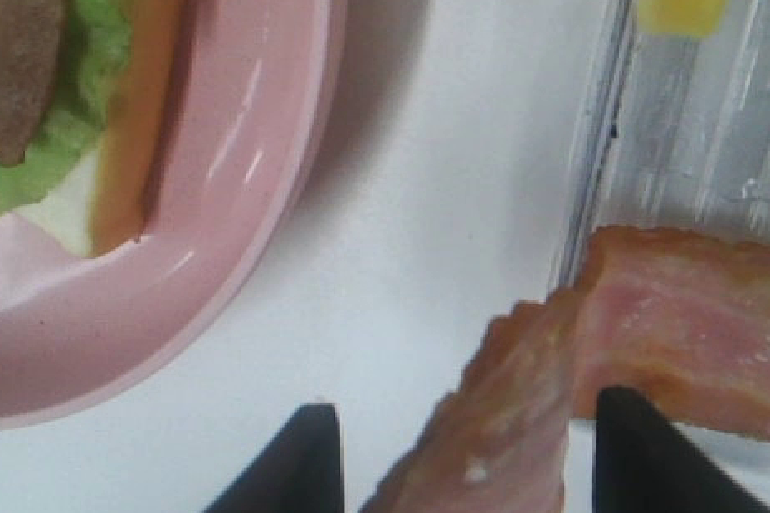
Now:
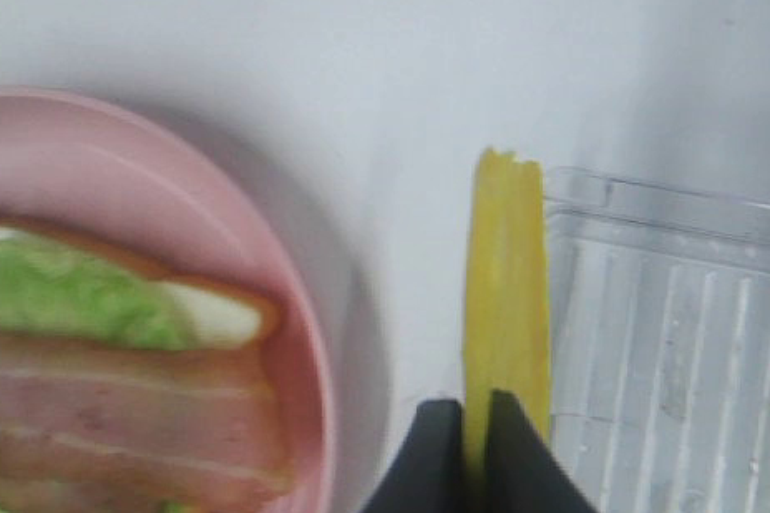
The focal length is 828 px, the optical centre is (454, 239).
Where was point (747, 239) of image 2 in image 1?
out of view
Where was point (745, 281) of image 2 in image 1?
out of view
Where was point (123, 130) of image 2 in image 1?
out of view
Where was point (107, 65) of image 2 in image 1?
out of view
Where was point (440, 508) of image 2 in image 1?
on the gripper
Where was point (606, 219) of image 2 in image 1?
out of view
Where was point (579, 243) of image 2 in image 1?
out of view
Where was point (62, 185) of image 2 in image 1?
out of view
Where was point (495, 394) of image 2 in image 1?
on the gripper
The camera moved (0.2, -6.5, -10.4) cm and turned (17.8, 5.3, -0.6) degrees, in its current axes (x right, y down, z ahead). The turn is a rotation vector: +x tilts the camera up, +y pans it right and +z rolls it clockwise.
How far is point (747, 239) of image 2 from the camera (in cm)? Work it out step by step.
Same point in image 1: out of view, so can't triangulate
Depth by eye: about 26.7 cm
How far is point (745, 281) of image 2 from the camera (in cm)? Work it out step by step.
Same point in image 1: out of view, so can't triangulate
Depth by eye: about 26.7 cm
